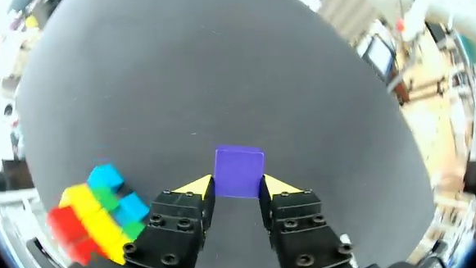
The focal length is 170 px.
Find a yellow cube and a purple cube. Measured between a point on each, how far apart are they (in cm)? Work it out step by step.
Yellow cube: pixel (111, 230), depth ≈ 9.8 cm
Purple cube: pixel (238, 165), depth ≈ 10.9 cm
Offset across the image ≈ 14.0 cm
Depth offset = 10.9 − 9.8 = 1.1 cm
Straight-line distance = √(offset across the image² + depth offset²) = √(14.0² + 1.1²) = 14.0 cm
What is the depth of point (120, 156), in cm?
17.3
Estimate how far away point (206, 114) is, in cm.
17.6
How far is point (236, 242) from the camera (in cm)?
15.8
